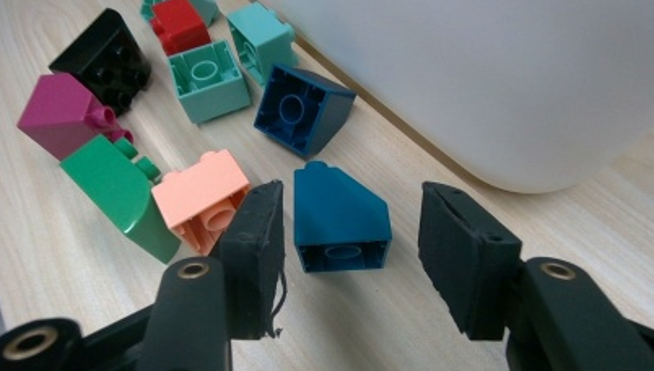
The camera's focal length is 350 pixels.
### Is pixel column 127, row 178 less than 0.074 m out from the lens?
No

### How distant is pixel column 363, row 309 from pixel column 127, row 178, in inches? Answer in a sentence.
As the crow flies, pixel column 127, row 178 to pixel column 363, row 309 is 3.9 in.

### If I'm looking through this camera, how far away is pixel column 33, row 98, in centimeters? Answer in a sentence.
The estimated depth of pixel column 33, row 98 from the camera is 15.3 cm.

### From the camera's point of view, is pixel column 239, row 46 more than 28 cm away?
No

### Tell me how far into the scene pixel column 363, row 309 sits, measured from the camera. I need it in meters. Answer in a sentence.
Pixel column 363, row 309 has a depth from the camera of 0.132 m.

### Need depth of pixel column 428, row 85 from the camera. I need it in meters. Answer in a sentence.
Pixel column 428, row 85 has a depth from the camera of 0.130 m.

